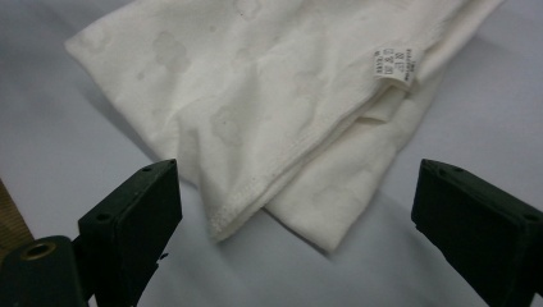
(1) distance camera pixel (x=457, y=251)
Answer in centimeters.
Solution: 7.6 cm
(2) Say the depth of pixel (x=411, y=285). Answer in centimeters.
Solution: 11.2 cm
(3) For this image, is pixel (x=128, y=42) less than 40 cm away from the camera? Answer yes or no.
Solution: yes
